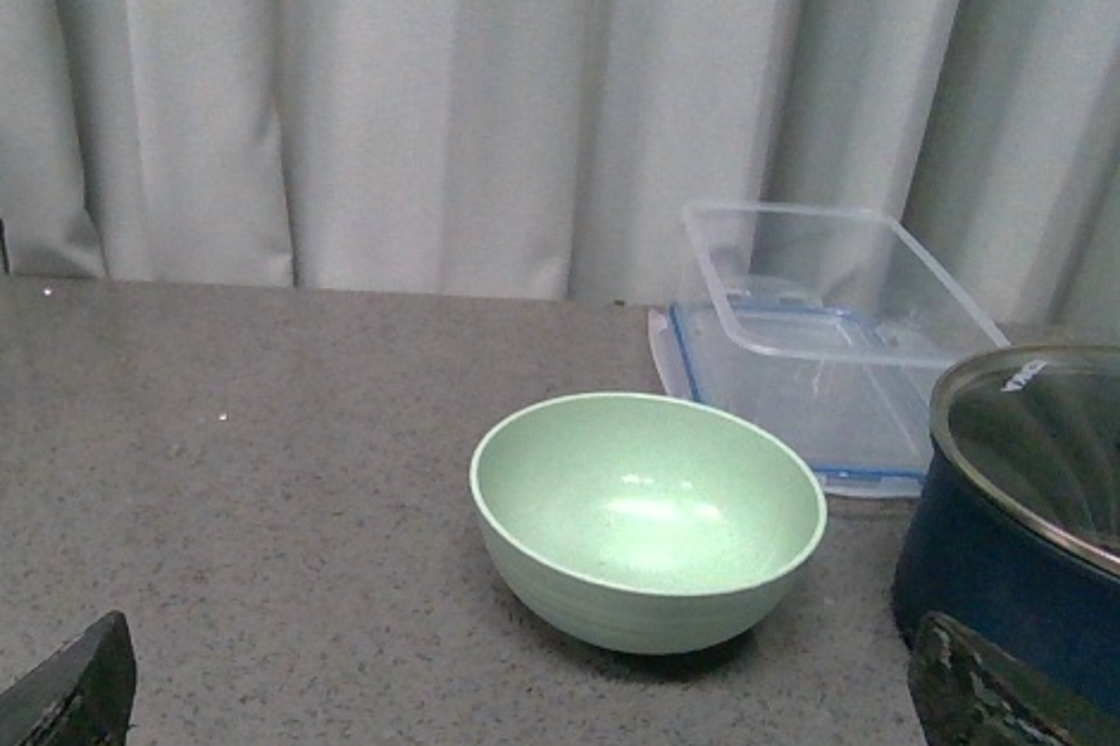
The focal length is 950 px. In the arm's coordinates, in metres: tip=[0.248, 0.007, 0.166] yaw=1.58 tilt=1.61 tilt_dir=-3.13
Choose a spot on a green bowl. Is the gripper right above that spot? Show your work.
Green bowl: at (649, 523)
Going straight down, the gripper lands: below the image
Error right in the image ≈ 0.089 m
Error up in the image ≈ 0.276 m
Image right, in the arm's axes = (cos(yaw), sin(yaw)) = (cos(1.58), sin(1.58)) = (-0.009, 1.000)
Image up, in the arm's axes = (-sin(yaw), cos(yaw)) = (-1.000, -0.009)
Move = error right × image right + error up × image up = 0.089 × (-0.009, 1.000) + 0.276 × (-1.000, -0.009) = (-0.277, 0.087) m
New position = tip + move = (0.248, 0.007) + (-0.277, 0.087) = (-0.029, 0.094) m
Length of the move = √((-0.277)² + 0.087²) = 0.290 m
Lined up (within 0.02 m)? 0.290 ≥ 0.02, so no
